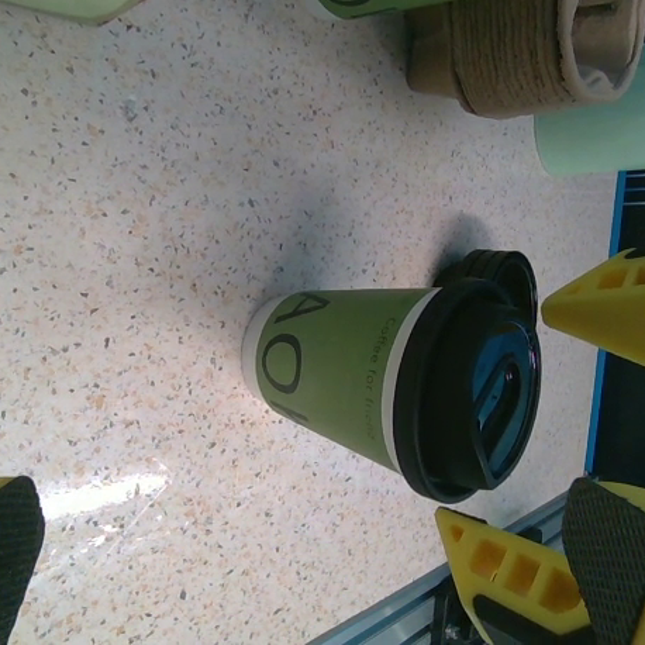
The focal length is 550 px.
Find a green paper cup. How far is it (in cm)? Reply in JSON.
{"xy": [421, 378], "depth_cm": 18.7}
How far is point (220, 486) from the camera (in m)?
0.272
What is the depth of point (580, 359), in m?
0.639
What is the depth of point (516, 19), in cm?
27.2
